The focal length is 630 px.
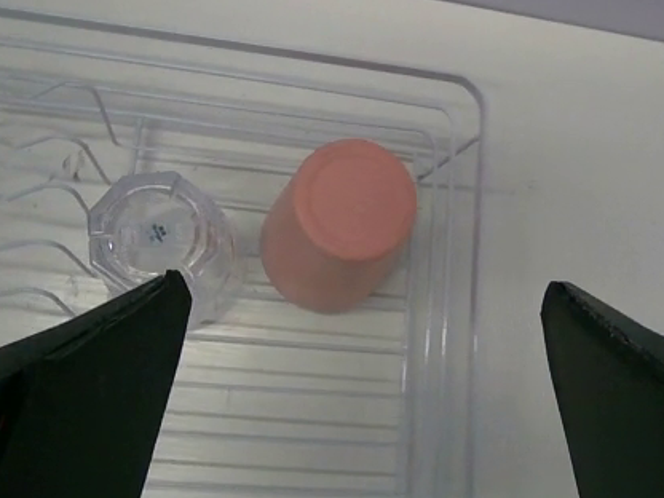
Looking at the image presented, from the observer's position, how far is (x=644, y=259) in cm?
46.6

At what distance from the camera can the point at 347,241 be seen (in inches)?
11.52

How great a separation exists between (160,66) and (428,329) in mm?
269

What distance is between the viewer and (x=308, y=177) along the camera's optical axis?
0.296 meters

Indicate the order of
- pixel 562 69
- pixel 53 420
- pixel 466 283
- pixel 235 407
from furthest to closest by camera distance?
pixel 562 69
pixel 466 283
pixel 235 407
pixel 53 420

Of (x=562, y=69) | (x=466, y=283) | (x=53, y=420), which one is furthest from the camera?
(x=562, y=69)

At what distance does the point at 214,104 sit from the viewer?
17.86 inches

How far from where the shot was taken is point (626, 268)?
0.463 m

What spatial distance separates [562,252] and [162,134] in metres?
0.306

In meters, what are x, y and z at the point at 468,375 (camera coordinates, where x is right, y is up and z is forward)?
(0.097, -0.089, 0.439)

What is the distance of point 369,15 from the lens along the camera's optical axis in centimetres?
48.0

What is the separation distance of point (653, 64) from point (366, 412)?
1.215ft

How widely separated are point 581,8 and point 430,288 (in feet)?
0.840

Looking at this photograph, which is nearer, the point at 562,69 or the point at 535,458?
the point at 535,458

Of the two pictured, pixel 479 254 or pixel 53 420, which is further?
pixel 479 254

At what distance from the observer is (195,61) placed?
0.460 meters

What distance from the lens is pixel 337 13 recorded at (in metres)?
0.477

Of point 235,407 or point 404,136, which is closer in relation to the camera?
point 235,407

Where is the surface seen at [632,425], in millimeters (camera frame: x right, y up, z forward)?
(46, -27, 93)

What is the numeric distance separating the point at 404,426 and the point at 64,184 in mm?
283

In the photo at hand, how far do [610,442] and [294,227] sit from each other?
0.214 m

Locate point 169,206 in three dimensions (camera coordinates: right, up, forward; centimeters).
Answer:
(-8.3, 2.2, 32.9)

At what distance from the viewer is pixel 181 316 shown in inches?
5.97
